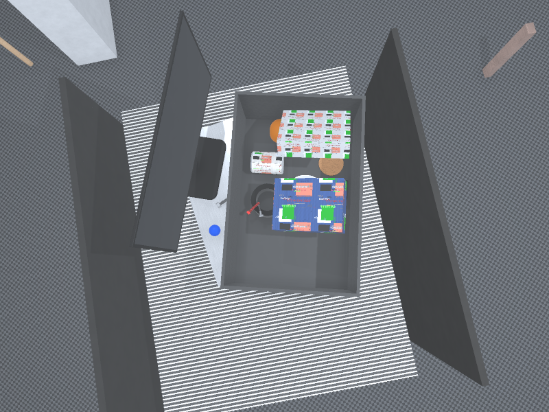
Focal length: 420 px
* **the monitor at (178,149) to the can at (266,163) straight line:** 1 ft.
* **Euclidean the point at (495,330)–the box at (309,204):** 5 ft.
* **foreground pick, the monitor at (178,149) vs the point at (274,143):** The monitor at (178,149).
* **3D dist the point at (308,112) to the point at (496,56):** 4 ft.
